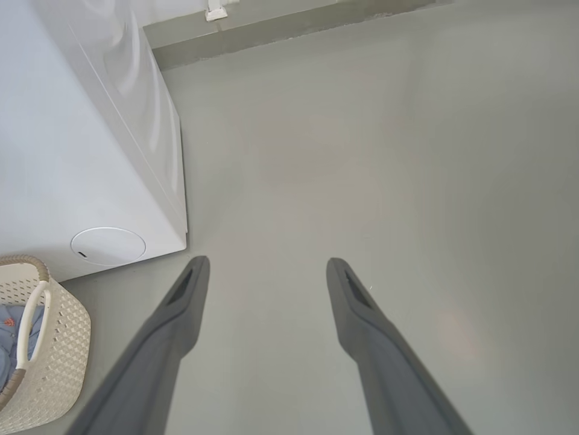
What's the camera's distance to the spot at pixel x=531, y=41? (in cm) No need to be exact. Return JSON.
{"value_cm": 81}
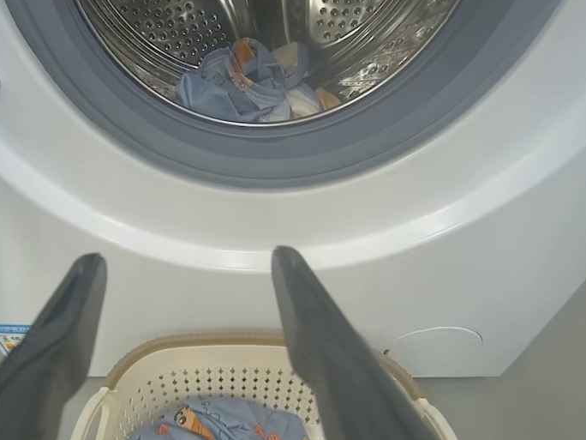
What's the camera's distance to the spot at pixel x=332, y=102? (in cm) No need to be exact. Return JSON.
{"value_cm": 45}
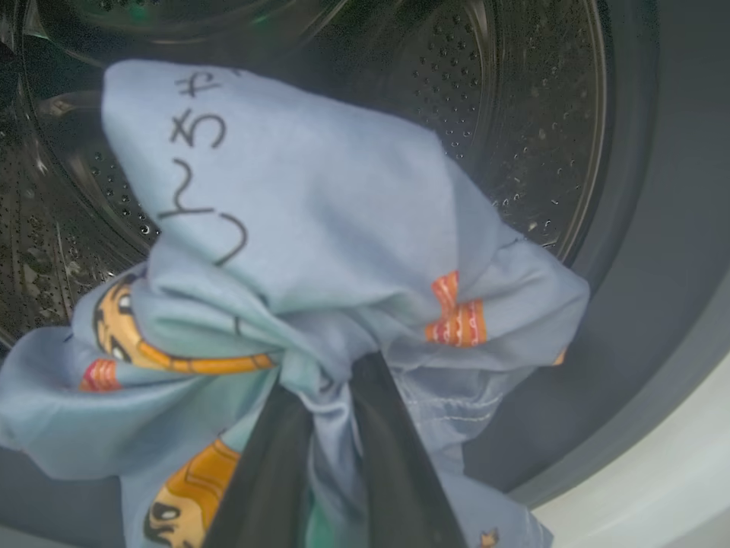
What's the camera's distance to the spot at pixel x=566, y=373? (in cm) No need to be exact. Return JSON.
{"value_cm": 18}
